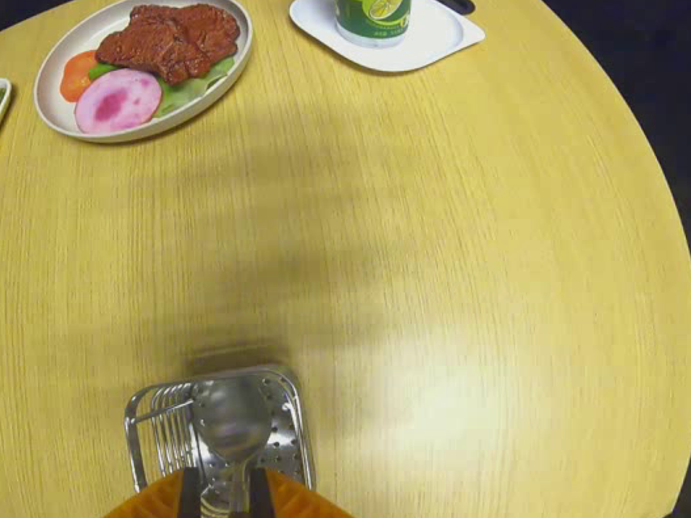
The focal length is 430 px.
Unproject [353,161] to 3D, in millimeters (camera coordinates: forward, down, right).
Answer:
(301, -79, 8)

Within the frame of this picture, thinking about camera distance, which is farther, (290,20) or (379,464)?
(290,20)

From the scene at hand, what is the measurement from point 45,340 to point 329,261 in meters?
0.222

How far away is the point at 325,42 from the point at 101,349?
0.337 m

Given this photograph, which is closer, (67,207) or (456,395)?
(456,395)

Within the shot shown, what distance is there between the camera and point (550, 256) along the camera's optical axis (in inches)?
10.97

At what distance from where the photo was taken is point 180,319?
0.265 m

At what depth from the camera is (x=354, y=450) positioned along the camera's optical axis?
0.240 meters

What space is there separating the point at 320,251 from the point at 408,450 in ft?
0.509

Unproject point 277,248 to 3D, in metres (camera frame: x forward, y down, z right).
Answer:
(0.280, -0.008, -0.044)

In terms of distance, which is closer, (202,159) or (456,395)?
(456,395)

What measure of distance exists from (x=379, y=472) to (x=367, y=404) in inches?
2.02

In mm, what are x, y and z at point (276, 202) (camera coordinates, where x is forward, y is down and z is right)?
(290, -45, -46)

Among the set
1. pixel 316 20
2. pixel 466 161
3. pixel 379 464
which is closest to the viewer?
pixel 379 464

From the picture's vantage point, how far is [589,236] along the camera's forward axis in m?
0.284

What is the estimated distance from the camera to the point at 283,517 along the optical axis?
0.099 m

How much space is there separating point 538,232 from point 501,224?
0.029m

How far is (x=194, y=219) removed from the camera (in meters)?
0.287

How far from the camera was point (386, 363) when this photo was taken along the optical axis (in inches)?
10.11

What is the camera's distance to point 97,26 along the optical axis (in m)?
0.337

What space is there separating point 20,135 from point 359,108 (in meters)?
0.324

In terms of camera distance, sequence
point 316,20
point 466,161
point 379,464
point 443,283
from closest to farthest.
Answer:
1. point 379,464
2. point 443,283
3. point 466,161
4. point 316,20

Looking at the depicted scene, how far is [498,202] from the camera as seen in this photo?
0.290 meters
